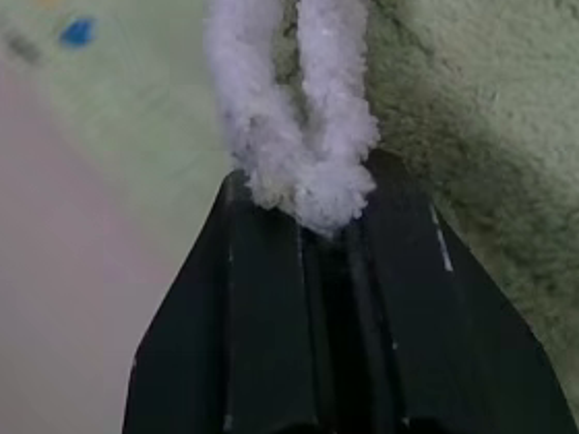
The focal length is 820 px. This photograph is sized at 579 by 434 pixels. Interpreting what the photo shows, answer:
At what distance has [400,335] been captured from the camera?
0.066m

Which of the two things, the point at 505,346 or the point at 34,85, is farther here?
the point at 34,85

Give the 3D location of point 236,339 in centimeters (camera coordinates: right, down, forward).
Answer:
(-0.4, 1.0, 6.5)

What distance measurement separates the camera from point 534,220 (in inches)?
3.60

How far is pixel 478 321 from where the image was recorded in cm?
6.9

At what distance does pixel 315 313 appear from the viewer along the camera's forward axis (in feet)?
0.228

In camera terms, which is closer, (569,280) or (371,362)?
(371,362)

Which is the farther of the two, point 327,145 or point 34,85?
point 34,85

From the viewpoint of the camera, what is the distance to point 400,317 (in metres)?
0.067

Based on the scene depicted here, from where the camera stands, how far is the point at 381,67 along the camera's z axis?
100mm

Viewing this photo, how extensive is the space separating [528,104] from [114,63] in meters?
0.132

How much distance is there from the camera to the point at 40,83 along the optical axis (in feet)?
0.693

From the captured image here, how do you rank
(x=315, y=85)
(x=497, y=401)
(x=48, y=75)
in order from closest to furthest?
(x=497, y=401) → (x=315, y=85) → (x=48, y=75)

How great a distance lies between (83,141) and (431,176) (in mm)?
115

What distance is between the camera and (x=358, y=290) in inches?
2.79

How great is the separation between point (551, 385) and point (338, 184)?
0.024 meters

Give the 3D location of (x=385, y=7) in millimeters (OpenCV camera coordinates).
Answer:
(12, -26, 99)

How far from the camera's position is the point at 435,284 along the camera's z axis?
7.0cm

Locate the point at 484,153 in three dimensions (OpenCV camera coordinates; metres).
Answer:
(0.023, -0.008, 0.096)

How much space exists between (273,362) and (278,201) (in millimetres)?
17

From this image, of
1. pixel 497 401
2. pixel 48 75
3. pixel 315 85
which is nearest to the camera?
pixel 497 401

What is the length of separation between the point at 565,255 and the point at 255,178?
3.6cm
